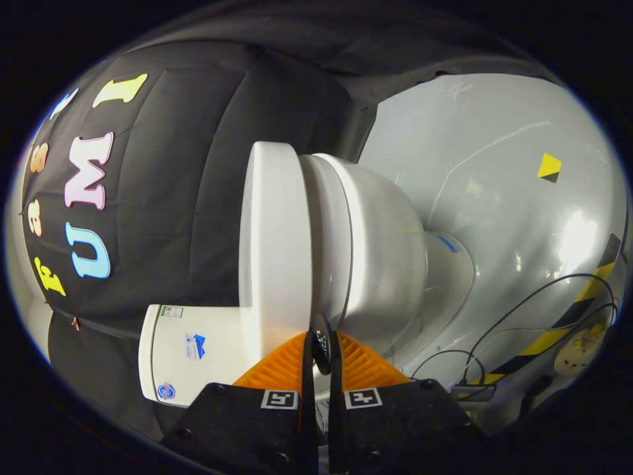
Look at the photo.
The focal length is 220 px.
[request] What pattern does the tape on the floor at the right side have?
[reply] It has diagonal black and yellow stripes.
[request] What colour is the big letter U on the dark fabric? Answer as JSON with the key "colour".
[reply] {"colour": "light blue"}
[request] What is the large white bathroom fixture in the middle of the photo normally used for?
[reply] It is a toilet, used for disposing of human waste by flushing it away.
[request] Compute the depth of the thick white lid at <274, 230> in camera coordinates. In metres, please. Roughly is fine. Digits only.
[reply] 0.12
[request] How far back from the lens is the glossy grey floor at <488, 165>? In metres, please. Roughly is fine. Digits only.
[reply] 0.28
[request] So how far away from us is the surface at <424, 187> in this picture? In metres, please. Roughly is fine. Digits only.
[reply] 0.42
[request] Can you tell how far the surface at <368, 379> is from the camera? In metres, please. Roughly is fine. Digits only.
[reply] 0.08
